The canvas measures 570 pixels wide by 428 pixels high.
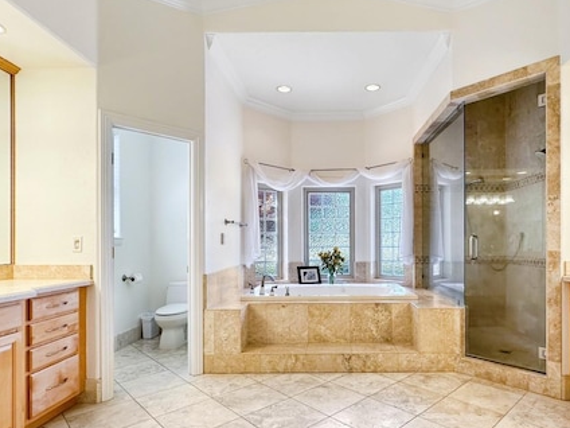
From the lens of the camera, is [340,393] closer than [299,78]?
Yes

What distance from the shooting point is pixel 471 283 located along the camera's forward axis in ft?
9.76

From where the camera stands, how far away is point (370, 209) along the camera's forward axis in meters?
4.40

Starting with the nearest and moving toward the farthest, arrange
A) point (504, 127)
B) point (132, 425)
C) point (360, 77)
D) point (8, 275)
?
1. point (132, 425)
2. point (8, 275)
3. point (504, 127)
4. point (360, 77)

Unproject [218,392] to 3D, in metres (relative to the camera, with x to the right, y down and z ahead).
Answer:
(-0.46, 1.30, 2.44)

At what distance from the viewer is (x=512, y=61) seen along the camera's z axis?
94.0 inches

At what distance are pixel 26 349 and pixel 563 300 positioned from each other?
10.8ft

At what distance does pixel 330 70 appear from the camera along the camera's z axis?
350 cm

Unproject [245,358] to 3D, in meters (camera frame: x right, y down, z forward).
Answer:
(-0.31, 1.20, 2.76)

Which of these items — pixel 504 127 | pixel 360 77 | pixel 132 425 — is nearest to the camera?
pixel 132 425

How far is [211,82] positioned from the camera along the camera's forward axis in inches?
127

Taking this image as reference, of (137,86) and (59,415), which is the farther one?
(137,86)

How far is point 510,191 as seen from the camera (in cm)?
298

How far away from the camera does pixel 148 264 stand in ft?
13.6

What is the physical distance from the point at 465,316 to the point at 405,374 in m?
0.71

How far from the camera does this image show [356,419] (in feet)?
6.30

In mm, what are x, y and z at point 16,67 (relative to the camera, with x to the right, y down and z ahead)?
(-1736, -943, 2616)

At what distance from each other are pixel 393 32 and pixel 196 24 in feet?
5.26

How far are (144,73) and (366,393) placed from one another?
2838 mm

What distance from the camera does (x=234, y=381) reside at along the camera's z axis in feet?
8.57

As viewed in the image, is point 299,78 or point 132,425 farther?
point 299,78

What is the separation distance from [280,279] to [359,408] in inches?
96.9

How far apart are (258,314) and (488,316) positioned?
213 centimetres
